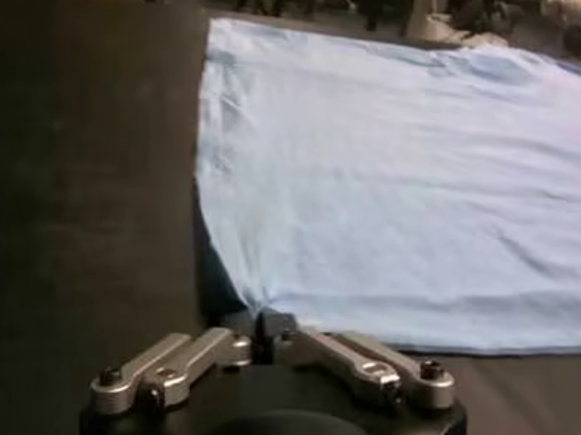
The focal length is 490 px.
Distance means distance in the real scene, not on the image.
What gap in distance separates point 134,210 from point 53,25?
28.2 cm

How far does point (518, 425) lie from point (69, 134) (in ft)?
0.996

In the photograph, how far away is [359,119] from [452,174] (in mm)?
90

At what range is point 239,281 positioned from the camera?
0.816 ft

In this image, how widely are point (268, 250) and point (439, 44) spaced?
502 millimetres

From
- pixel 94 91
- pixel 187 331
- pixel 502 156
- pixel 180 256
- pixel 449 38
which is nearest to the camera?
pixel 187 331

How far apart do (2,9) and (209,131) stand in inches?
10.97

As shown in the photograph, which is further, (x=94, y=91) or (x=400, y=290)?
(x=94, y=91)

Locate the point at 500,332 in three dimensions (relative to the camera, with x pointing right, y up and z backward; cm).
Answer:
(10.8, -5.9, -26.4)

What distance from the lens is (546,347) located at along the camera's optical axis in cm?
26.3

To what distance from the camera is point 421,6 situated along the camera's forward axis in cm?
175.4

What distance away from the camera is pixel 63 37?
0.425 metres

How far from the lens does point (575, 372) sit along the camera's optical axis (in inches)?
10.17

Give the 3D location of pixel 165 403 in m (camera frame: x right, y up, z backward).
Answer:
(-0.040, -0.060, -0.153)

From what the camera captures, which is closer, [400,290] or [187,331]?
[187,331]

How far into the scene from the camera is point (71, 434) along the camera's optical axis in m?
0.173

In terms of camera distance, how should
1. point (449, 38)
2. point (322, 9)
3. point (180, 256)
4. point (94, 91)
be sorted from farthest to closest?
1. point (322, 9)
2. point (449, 38)
3. point (94, 91)
4. point (180, 256)

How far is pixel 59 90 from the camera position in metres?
0.354

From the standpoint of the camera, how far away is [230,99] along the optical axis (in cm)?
40.1

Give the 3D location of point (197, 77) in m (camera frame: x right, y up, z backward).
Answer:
(-0.083, 0.126, -0.425)

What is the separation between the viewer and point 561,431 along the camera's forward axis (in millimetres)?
229

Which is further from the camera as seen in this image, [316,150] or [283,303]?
[316,150]

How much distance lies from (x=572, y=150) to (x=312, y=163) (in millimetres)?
275
